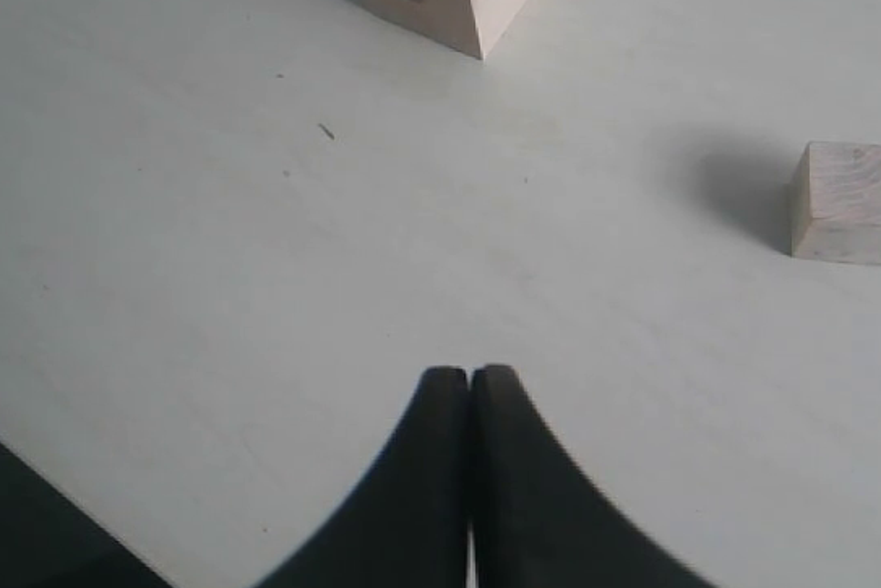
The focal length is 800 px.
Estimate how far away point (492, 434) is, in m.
0.094
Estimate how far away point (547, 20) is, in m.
0.456
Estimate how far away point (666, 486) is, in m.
0.334
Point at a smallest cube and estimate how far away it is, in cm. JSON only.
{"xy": [849, 190], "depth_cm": 33.8}
